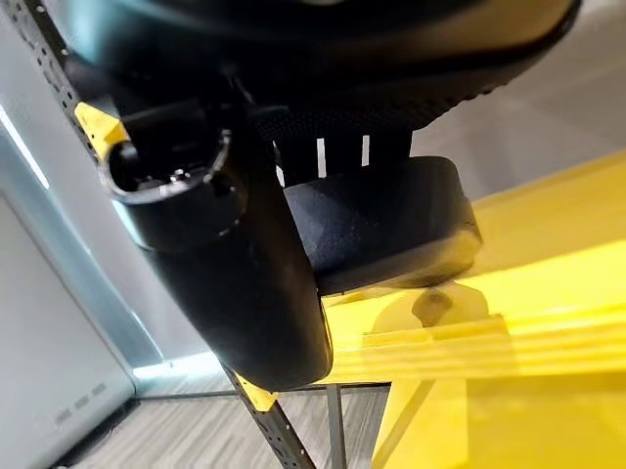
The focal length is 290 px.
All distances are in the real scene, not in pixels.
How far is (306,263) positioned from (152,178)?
0.118 feet

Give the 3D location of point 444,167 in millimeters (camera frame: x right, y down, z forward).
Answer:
(41, -24, 92)

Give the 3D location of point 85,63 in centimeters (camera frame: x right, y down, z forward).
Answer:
(-3.5, -2.7, 4.5)

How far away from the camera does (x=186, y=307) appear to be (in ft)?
0.20

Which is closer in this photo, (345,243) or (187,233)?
(187,233)

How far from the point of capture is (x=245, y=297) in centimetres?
6.1

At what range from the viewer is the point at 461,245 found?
0.08 m

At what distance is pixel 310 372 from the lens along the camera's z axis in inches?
3.22

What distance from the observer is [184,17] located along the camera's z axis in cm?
3.8

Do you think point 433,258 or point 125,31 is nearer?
point 125,31

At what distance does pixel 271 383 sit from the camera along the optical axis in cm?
8.2

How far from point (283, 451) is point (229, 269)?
69.7cm

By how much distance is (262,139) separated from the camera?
2.38 inches

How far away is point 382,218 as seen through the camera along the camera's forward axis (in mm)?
80

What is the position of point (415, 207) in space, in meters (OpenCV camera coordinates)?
(0.028, -0.010, 0.080)

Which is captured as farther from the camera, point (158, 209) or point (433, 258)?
point (433, 258)

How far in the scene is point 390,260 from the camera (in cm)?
7.5

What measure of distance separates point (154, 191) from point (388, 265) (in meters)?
0.06

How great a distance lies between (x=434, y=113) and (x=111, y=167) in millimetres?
63

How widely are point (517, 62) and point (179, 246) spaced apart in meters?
0.07

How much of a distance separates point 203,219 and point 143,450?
161.4cm
